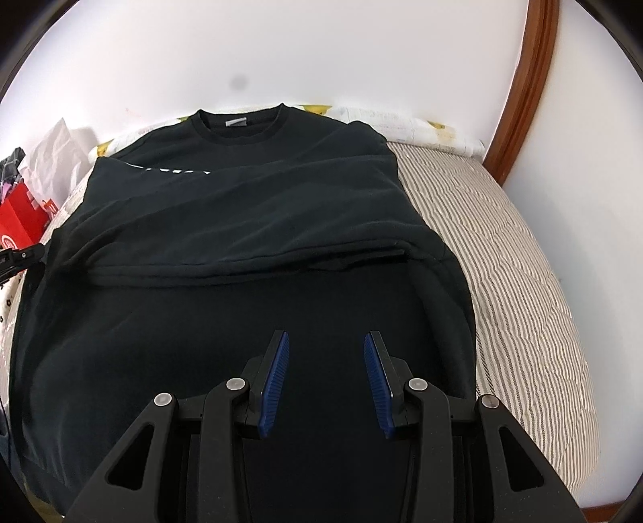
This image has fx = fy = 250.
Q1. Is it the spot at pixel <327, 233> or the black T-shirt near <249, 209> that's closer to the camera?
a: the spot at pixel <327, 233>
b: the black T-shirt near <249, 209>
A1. a

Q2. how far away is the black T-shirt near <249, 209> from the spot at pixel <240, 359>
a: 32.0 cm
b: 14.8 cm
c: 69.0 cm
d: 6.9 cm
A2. b

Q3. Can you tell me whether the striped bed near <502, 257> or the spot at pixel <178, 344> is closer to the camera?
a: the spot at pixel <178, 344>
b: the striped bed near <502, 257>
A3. a

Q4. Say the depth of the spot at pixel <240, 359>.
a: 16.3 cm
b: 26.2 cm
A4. a

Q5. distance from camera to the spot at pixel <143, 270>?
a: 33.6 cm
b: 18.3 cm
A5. b

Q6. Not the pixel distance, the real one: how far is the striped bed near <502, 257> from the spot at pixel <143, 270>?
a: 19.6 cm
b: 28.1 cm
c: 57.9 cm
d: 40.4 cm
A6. d

